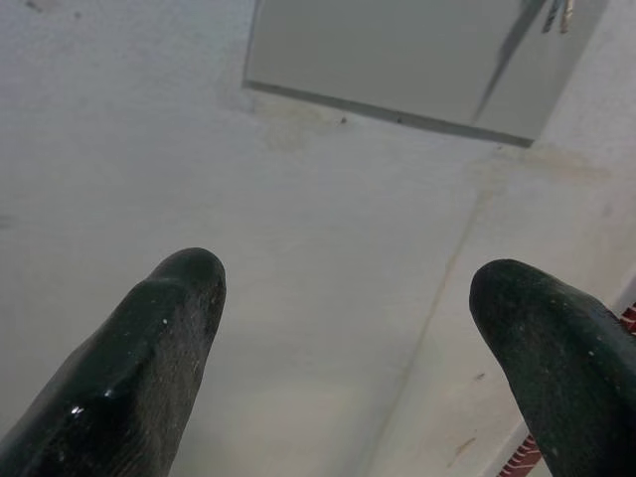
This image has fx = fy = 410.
Input: Depth-wise, point (505,343) or point (79,215): which comes first?
Output: Between point (79,215) and point (505,343), the nearer to the camera turns out to be point (505,343).
Input: How far back from the lens is point (168,429)?
Output: Seen from the camera, point (168,429) lies at a depth of 71 mm.
Input: Find the distance between point (417,190) and the camera.
Output: The estimated depth of point (417,190) from the camera is 428 mm.
Input: Length of the straight line joining point (521,404) and point (417,190)?
Output: The segment joining point (521,404) and point (417,190) has a length of 361 mm.
Input: Compute the depth of point (510,207) in camera coordinates.
Output: Point (510,207) has a depth from the camera of 466 mm.
Input: Tell me how far into the scene point (551,292) sits, measured from the camera.
Output: In camera coordinates, point (551,292) has a depth of 79 mm.
Input: Length of the straight line joining point (168,429) and point (510,207)?
Output: Between point (168,429) and point (510,207), the distance is 471 mm.
